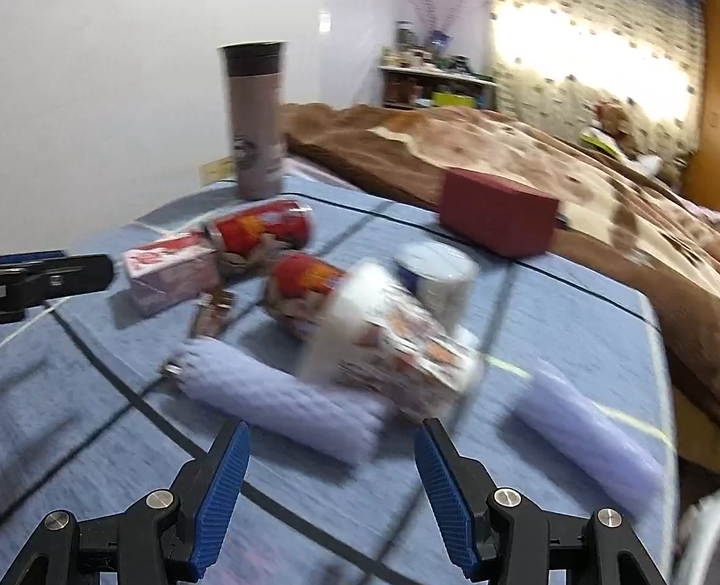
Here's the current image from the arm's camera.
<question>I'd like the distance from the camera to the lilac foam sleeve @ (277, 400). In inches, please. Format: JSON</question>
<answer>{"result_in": 6.5}</answer>
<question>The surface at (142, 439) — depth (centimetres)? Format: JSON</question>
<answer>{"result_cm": 16.5}</answer>
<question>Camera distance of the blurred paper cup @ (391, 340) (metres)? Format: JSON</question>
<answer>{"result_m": 0.164}</answer>
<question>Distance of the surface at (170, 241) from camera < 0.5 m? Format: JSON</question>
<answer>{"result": true}</answer>
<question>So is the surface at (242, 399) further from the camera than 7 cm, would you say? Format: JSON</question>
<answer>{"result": true}</answer>
